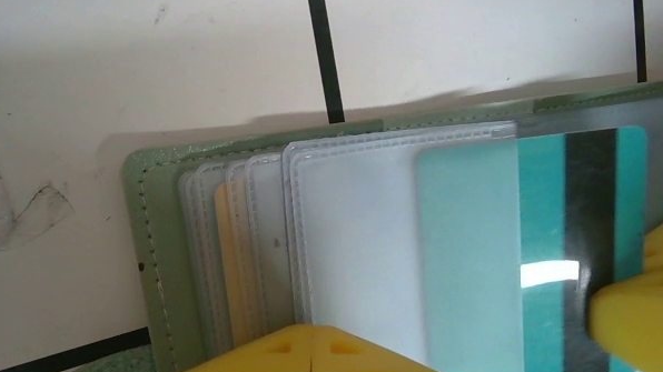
> Which is the farther of the tan card @ column 224, row 274 and the teal card @ column 541, row 284 from the gripper's fingertips?
teal card
> With the gripper held fixed, is a leftward move what the card holder @ column 157, row 229 needs to line up with it?
No.
> So the gripper's too close to the card holder @ column 157, row 229 — which way should it move in the image, up or down?
down
